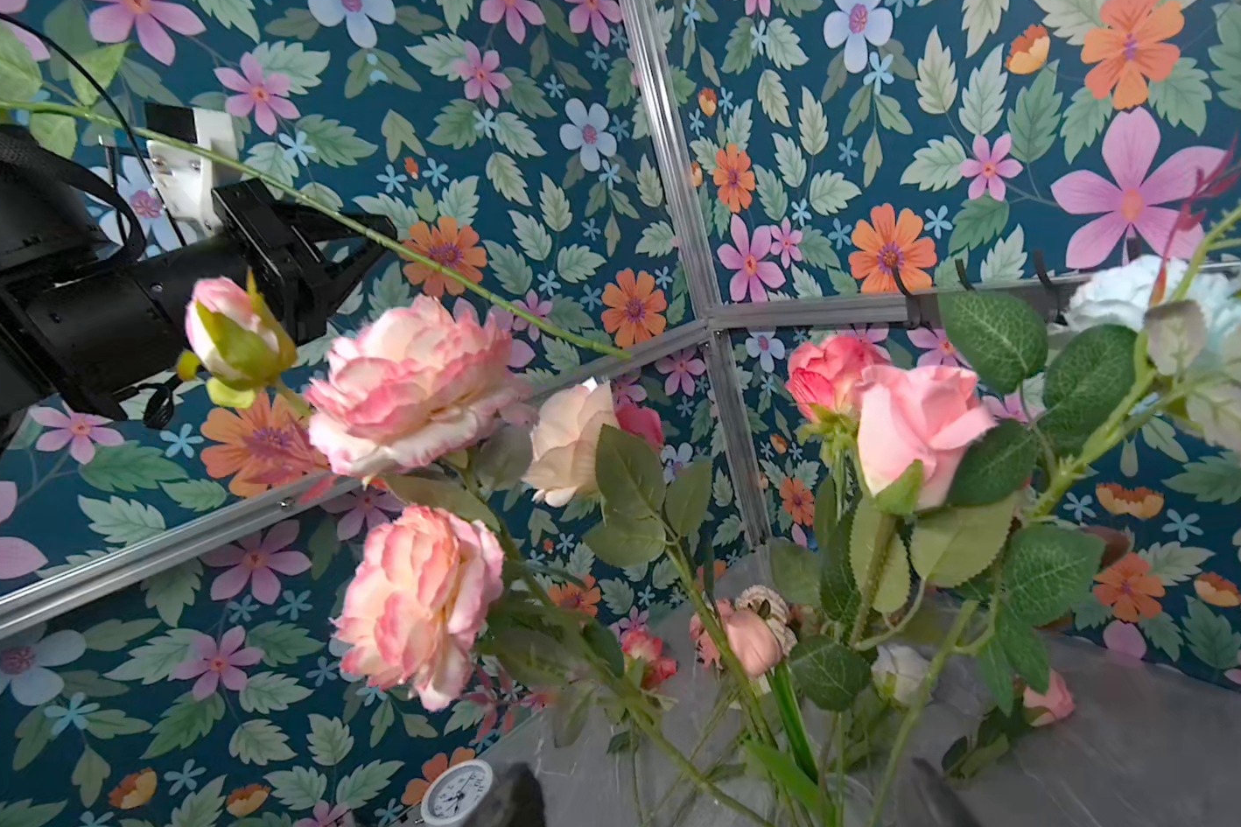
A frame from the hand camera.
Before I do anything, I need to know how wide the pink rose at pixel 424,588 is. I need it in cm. 4.8 centimetres
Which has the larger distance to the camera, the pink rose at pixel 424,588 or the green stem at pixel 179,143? the green stem
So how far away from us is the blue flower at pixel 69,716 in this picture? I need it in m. 0.585 metres
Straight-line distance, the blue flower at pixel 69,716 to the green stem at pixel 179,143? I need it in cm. 56.2 centimetres
